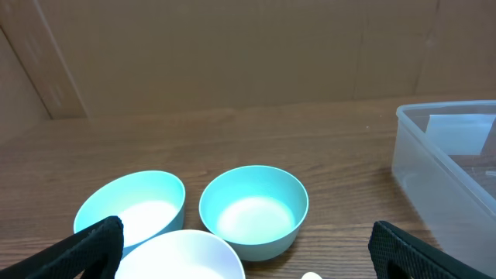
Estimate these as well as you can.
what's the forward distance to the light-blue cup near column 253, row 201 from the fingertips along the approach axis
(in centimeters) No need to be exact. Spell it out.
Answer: Nineteen centimetres
